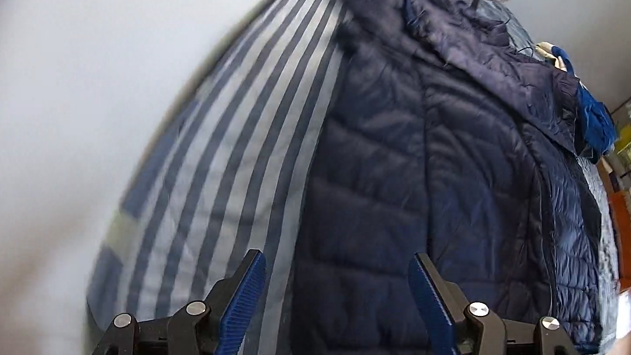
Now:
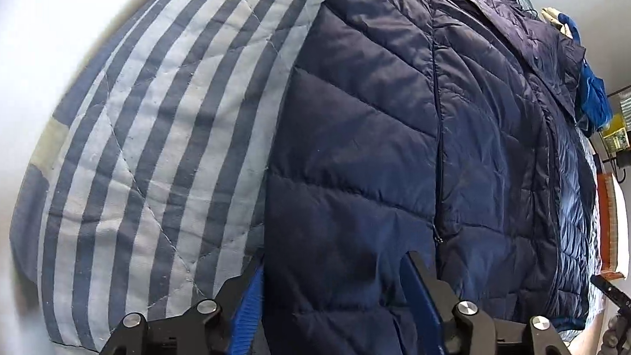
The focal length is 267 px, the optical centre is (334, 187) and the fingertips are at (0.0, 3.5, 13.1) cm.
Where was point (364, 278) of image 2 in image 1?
[366, 328]
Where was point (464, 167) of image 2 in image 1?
[452, 233]
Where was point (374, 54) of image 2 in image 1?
[371, 153]
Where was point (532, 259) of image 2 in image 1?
[527, 300]
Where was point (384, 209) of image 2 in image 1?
[380, 279]
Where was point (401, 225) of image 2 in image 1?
[395, 289]
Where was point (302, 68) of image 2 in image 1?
[314, 176]
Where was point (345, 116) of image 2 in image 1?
[349, 211]
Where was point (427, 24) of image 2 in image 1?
[419, 107]
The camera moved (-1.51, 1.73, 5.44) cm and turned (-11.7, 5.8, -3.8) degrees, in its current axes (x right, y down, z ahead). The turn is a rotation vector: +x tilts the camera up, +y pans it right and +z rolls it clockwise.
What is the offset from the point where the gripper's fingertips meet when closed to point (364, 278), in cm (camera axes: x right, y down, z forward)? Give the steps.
Match in image 1: (366, 328)
Lens distortion: too large to triangulate
Depth: about 12.4 cm
Right of the camera: about 1.4 cm
Down from the camera: about 4.4 cm
Offset = (right, down, depth) - fingertips = (1.4, 4.4, 12.4) - (0.0, 3.5, 13.1) = (1.4, 0.9, -0.7) cm
If I closed now, would that point be between the fingertips? yes
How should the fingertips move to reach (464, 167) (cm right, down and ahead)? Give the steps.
Match in image 1: (452, 233)
Lens distortion: small
With the camera's turn undone = (452, 233) rotated by (11.7, -5.8, 3.8) degrees = (418, 184)
Disparity in x = 418 - 464 = -46 px
Pixels from centre = 418 - 334 = 84 px
Depth = (focal length * move right - pixels from centre * move ahead) / disparity = (267 * (-1.51) - 84 * 5.44) / (-46) = (-403.17 - 456.96) / (-46) = -860.13 / (-46) = 18.7 cm
Right of the camera: about 9.9 cm
Down from the camera: about -1.5 cm
Offset = (right, down, depth) - fingertips = (9.9, -1.5, 18.7) - (0.0, 3.5, 13.1) = (9.9, -5.0, 5.6) cm
If I closed now, would that point be between the fingertips? no
